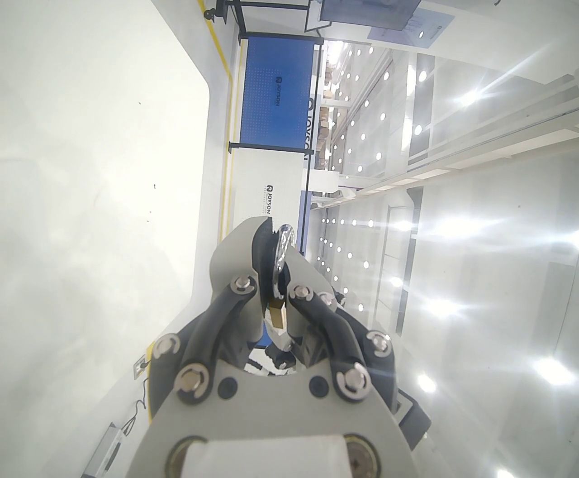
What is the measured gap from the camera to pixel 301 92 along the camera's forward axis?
2899mm

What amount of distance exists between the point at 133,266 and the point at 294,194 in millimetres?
2844

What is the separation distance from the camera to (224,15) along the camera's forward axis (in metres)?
1.892

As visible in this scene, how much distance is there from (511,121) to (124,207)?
4.612 meters

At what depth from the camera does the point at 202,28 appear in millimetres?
1774

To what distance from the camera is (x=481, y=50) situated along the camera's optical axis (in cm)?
242.4

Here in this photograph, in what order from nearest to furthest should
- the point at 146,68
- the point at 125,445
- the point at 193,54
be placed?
the point at 146,68 < the point at 125,445 < the point at 193,54

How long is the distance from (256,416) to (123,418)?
185.5 cm

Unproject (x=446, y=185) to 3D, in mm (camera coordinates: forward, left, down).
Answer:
(4066, -3189, -1026)

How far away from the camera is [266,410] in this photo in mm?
67

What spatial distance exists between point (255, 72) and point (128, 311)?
3483mm

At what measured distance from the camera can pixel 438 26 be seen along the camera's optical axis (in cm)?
224.3

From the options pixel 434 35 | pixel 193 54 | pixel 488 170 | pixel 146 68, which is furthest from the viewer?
pixel 488 170

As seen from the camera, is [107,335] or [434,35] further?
[434,35]

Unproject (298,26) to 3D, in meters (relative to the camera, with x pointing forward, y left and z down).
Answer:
(2.630, -0.222, -2.720)

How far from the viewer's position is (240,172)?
10.069 feet

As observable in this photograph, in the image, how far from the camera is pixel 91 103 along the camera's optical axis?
0.229 metres

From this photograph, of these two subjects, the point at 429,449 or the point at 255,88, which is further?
the point at 429,449

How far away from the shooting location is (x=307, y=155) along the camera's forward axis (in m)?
3.044

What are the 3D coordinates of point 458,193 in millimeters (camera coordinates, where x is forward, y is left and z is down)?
(3822, -3236, -821)

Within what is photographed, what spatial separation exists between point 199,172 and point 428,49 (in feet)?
12.597

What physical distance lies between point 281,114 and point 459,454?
597.6cm
